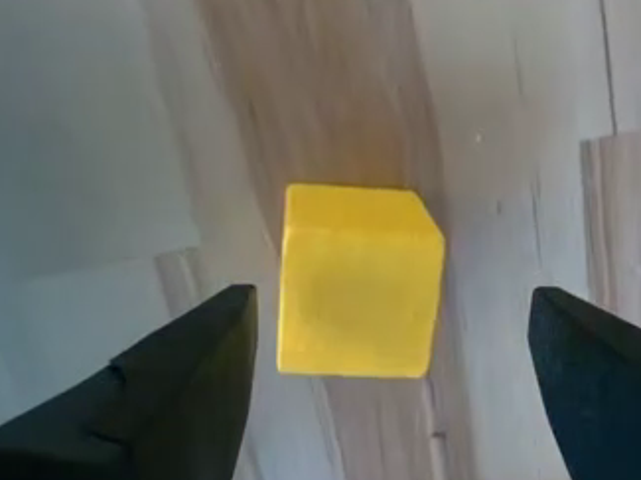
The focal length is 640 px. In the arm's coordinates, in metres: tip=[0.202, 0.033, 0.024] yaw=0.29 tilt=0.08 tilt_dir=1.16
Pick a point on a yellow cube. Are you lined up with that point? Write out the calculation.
Yellow cube: pixel (363, 240)
Going straight down, the gripper lands at: (398, 293)
Gap right in the picture ≈ -0.006 m
Gap up in the picture ≈ 0.010 m
Picture right, in the arm's axes = (cos(yaw), sin(yaw)) = (cos(0.29), sin(0.29)) = (0.958, 0.286)
Picture up, in the arm's axes = (-sin(yaw), cos(yaw)) = (-0.286, 0.958)
Move = gap right × picture right + gap up × picture up = -0.006 × (0.958, 0.286) + 0.010 × (-0.286, 0.958) = (-0.009, 0.008) m
New position = tip + move = (0.202, 0.033) + (-0.009, 0.008) = (0.193, 0.041) m
Length of the move = √((-0.009)² + 0.008²) = 0.012 m
Lined up (within 0.02 m)? 0.012 < 0.02, so yes
